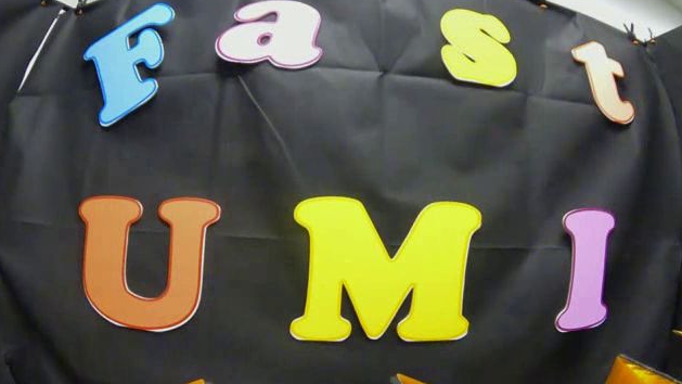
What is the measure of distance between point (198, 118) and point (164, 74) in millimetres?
148

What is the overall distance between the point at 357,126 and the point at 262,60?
230 millimetres

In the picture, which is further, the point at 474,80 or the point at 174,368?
the point at 474,80

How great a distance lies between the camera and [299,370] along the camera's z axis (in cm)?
51.5

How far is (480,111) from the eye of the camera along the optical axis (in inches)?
23.88

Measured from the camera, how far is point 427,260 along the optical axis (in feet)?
1.85

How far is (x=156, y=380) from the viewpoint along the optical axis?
0.48 meters

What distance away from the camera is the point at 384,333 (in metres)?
0.54

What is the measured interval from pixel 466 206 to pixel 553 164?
236 millimetres

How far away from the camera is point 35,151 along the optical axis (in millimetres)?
506

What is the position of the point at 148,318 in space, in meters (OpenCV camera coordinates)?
(-0.343, 0.248, 0.504)

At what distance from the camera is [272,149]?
1.868ft

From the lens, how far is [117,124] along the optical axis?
1.822ft

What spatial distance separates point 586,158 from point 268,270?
68.5 cm

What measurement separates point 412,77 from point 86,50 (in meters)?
0.71

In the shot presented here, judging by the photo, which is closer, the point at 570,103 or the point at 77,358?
the point at 77,358

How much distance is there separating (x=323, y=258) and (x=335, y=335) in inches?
6.03

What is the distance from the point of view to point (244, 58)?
59.2 centimetres

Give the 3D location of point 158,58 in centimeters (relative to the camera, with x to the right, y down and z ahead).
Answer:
(-35.4, -32.7, 58.5)

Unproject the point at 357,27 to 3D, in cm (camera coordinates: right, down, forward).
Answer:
(4.2, -37.6, 61.9)

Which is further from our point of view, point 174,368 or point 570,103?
point 570,103
